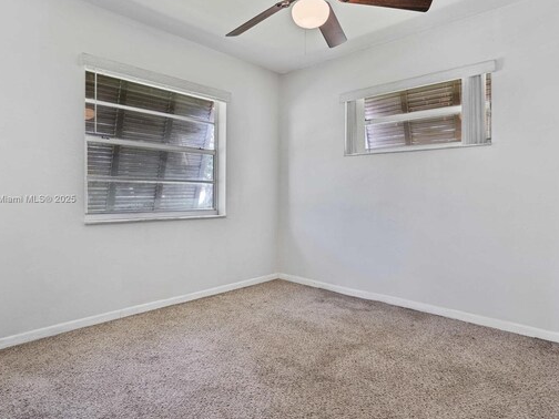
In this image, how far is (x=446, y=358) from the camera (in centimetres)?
228

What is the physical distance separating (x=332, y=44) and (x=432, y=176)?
1481 mm

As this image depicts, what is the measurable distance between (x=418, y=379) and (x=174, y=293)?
232 cm

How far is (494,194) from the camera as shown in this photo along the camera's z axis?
277 cm

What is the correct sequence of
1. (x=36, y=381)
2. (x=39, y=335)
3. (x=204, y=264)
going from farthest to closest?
1. (x=204, y=264)
2. (x=39, y=335)
3. (x=36, y=381)

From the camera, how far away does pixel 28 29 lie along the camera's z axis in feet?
8.23

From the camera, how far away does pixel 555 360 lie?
2.23 meters

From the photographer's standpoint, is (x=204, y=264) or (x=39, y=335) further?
(x=204, y=264)

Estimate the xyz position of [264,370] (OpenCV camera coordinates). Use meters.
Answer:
(-0.09, 0.97, 2.15)

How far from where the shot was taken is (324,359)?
2.28 metres

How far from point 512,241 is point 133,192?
3.22 metres

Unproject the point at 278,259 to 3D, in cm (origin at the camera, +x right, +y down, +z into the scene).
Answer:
(0, 64, 447)

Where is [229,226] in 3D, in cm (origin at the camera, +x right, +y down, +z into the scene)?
(-56, 19, 391)

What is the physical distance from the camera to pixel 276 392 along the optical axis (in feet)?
6.25

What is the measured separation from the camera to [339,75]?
3755 mm

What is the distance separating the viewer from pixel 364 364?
7.27 feet

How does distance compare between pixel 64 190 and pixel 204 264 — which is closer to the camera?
pixel 64 190

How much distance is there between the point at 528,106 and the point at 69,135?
11.6ft

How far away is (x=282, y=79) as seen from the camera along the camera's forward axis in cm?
436

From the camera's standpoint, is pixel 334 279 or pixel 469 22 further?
pixel 334 279

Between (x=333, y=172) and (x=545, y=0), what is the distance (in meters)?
2.24

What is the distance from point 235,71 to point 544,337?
147 inches

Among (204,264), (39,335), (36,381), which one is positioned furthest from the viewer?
(204,264)
